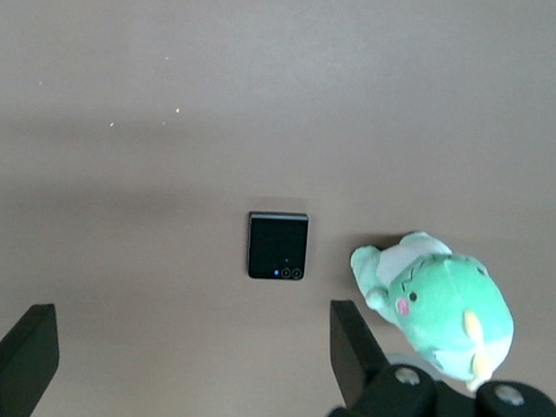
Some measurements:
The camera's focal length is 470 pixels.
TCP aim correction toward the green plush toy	202 millimeters to the right and 120 millimeters down
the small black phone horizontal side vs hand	Right
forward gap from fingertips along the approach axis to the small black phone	397 millimeters
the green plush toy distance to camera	407 millimeters
